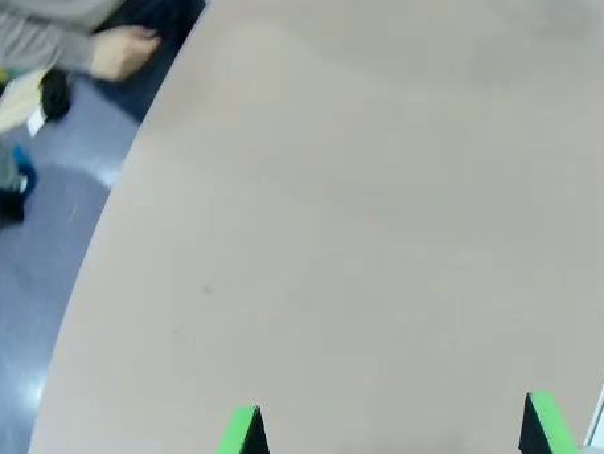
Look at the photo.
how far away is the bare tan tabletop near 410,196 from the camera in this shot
46.0 cm from the camera.

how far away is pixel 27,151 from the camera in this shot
190.7 cm from the camera.

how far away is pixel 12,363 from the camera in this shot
161.8 cm from the camera.

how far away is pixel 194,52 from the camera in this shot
59.9 cm from the camera.

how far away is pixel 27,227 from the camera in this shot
177.8 cm from the camera.

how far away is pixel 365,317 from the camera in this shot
44.0 cm from the camera.

